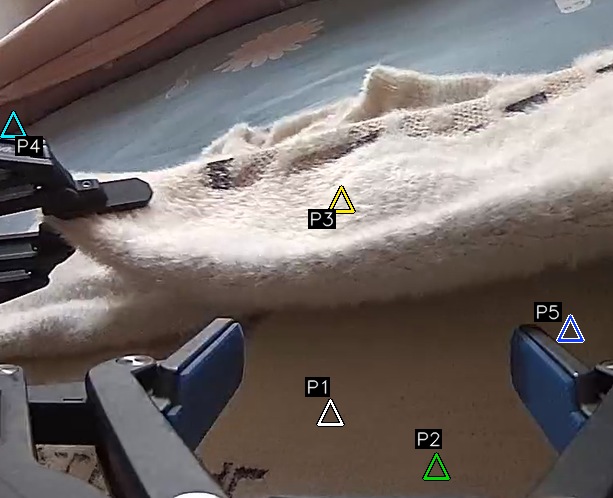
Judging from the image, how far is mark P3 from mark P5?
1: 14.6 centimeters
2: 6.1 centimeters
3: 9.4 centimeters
3
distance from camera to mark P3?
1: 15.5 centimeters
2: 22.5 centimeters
2
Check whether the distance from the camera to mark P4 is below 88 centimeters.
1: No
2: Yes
1
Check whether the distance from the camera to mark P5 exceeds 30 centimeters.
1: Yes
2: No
2
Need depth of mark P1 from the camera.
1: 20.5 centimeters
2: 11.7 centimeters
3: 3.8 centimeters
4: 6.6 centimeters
1
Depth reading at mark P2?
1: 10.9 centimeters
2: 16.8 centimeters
2
